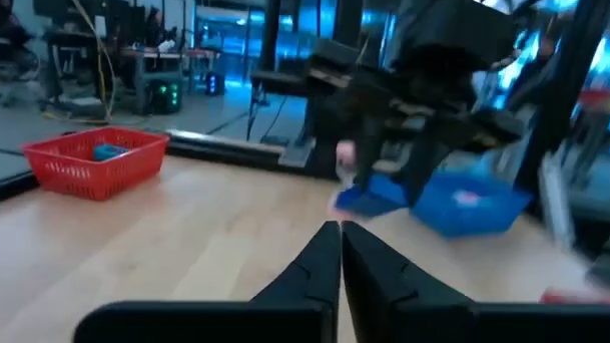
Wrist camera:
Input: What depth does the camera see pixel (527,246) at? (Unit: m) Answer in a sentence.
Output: Along the camera's viewing axis, pixel (527,246) is 0.440 m out.
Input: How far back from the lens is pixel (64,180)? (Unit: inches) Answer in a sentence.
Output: The camera sees pixel (64,180) at a depth of 15.4 in.
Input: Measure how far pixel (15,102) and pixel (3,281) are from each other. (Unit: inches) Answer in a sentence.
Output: The straight-line distance between pixel (15,102) and pixel (3,281) is 176.4 in.
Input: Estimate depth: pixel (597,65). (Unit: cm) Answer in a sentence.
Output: Seen from the camera, pixel (597,65) lies at a depth of 48.3 cm.
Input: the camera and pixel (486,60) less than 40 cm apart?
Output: yes
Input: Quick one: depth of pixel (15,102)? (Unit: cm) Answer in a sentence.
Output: Looking through the camera, pixel (15,102) is about 354.5 cm away.
